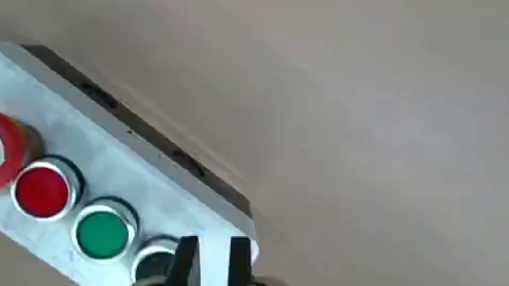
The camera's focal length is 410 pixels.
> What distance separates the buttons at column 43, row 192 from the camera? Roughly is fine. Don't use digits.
Eighteen centimetres
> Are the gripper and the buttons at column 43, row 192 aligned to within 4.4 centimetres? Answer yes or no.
No
